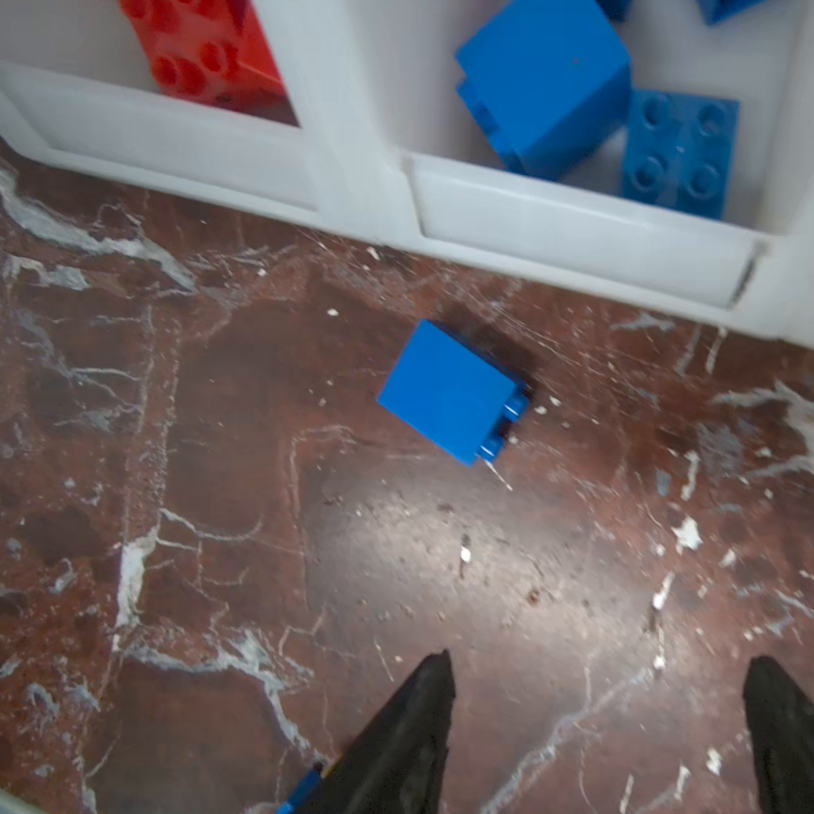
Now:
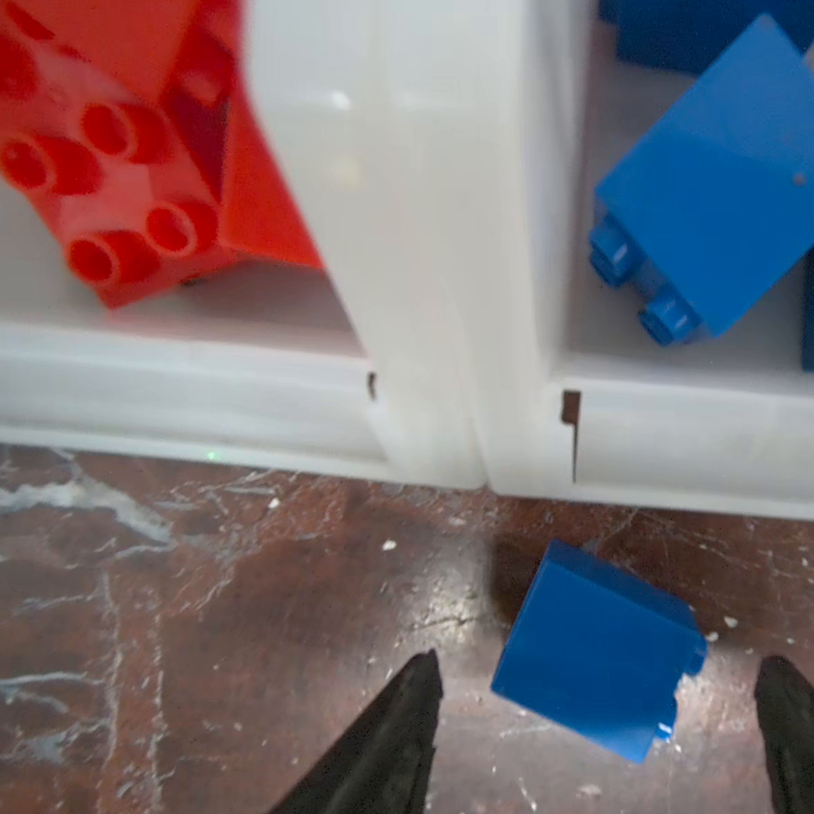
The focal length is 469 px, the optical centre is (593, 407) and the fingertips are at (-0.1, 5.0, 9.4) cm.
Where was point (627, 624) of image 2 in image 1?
[470, 370]
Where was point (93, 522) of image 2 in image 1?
[146, 269]
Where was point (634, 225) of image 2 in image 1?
[476, 80]
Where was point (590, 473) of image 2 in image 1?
[432, 228]
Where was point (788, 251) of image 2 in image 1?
[564, 104]
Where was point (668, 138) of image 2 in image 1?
[500, 27]
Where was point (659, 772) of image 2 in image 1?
[496, 499]
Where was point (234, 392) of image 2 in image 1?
[235, 146]
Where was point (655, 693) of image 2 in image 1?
[480, 423]
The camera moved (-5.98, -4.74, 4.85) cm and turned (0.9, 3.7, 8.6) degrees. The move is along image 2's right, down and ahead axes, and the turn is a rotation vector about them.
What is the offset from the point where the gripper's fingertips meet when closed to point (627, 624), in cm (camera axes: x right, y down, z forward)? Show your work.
Same point in image 1: (470, 370)
Lens distortion: small, but non-square pixels can throw off triangulation
Depth: about 10.4 cm
Right of the camera: about 0.7 cm
Down from the camera: about 4.5 cm
Offset = (right, down, depth) - fingertips = (0.7, 4.5, 10.4) - (-0.1, 5.0, 9.4) = (0.8, -0.5, 1.0) cm
Between the fingers? maybe
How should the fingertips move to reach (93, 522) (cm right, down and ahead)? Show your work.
Same point in image 1: (146, 269)
Lens distortion: small, but non-square pixels can throw off triangulation
Depth: about 12.0 cm
Right of the camera: about -12.9 cm
Down from the camera: about 2.8 cm
Offset = (right, down, depth) - fingertips = (-12.9, 2.8, 12.0) - (-0.1, 5.0, 9.4) = (-12.8, -2.2, 2.6) cm
Between the fingers? no
